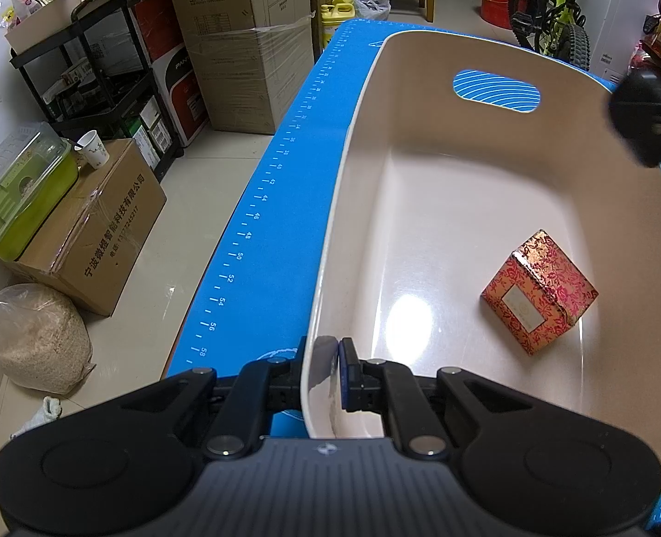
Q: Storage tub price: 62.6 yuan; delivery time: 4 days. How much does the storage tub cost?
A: The storage tub costs 62.6 yuan.
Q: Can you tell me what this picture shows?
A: A black gripper holds the rim of a large beige tub with a small patterned box inside, on a blue mat in a room with cartons and a shelf rack.
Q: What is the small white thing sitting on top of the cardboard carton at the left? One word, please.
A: Cup
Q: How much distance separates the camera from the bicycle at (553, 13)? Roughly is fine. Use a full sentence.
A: The depth at the bicycle at (553, 13) is 27 inches.
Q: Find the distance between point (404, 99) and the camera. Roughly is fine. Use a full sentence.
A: The picture puts point (404, 99) at a depth of 11 inches.
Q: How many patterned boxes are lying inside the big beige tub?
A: Just one
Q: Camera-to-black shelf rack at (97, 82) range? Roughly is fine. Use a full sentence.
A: From the lens, the black shelf rack at (97, 82) is about 27 inches away.
